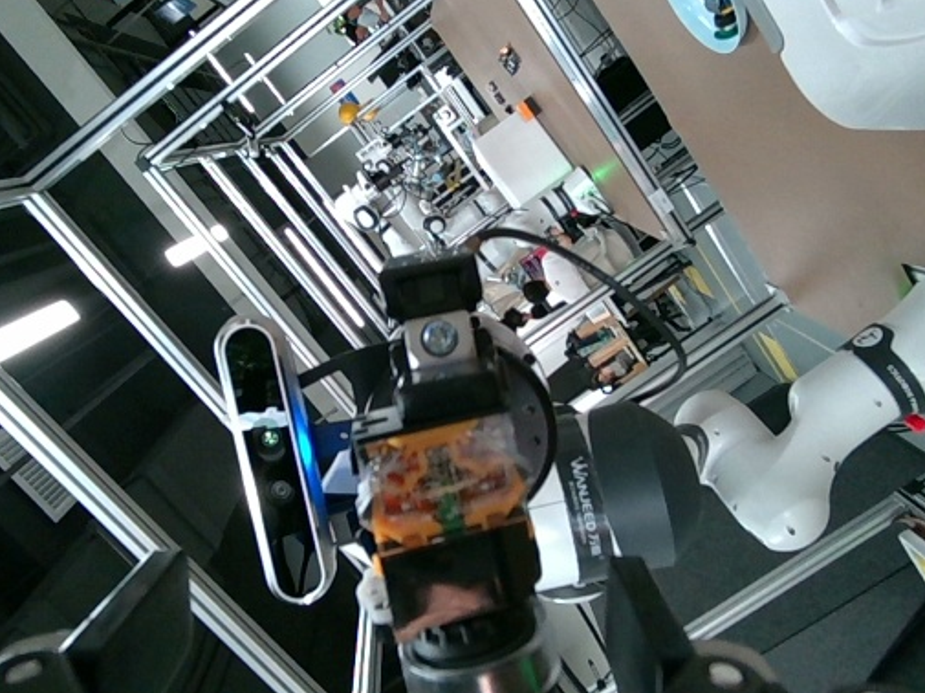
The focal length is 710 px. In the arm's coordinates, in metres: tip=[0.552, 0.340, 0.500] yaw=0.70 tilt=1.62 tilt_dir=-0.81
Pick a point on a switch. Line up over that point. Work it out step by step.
Switch: at (442, 492)
Where the gripper would land: (404, 570)
Error right in the image: about -0.014 m, after correcting for the viewing angle (in raw pixels, the point is right of the landing spot)
Error up in the image: about 0.009 m
Image right, in the arm's axes = (cos(yaw), sin(yaw)) = (cos(0.70), sin(0.70)) = (0.765, 0.644)
Image up, in the arm's axes = (-sin(yaw), cos(yaw)) = (-0.644, 0.765)
Move = error right * image right + error up * image up = -0.014 * (0.765, 0.644) + 0.009 * (-0.644, 0.765) = (-0.017, -0.002) m
Target = tip + move = (0.552, 0.340) + (-0.017, -0.002) = (0.535, 0.338) m
Length of the move = sqrt((-0.017)^2 + (-0.002)^2) = 0.017 m
Already lined up (within 0.02 m)? 0.017 < 0.02, so yes
